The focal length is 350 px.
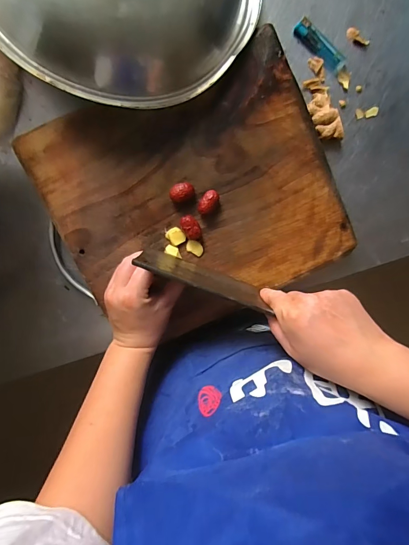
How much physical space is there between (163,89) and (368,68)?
0.918ft

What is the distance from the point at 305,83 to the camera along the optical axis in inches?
18.48

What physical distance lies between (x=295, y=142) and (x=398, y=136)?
6.22 inches

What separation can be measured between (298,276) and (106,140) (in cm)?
30.5

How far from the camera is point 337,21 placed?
465 mm

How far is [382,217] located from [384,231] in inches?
0.83

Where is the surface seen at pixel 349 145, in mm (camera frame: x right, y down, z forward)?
(200, -175, 485)

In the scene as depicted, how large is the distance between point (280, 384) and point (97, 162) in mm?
336

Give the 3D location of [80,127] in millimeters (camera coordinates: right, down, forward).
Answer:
(-152, -178, 432)

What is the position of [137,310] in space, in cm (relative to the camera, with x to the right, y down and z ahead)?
(-7.6, 4.3, 40.0)

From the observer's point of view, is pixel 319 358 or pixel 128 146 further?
pixel 128 146

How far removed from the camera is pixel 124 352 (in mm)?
414

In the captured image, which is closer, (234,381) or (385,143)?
(234,381)

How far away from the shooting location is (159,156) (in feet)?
1.478

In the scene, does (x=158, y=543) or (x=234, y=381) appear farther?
(x=234, y=381)

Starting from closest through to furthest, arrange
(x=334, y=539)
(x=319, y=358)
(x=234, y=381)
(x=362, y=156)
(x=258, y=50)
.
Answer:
(x=334, y=539), (x=319, y=358), (x=234, y=381), (x=258, y=50), (x=362, y=156)

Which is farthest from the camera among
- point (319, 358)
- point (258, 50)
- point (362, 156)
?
point (362, 156)

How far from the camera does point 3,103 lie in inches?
16.61

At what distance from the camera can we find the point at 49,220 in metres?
0.450

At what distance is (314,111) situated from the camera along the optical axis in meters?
0.462

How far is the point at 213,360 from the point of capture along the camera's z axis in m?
0.422

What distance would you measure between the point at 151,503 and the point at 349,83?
52.7cm

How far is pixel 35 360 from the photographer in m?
0.490
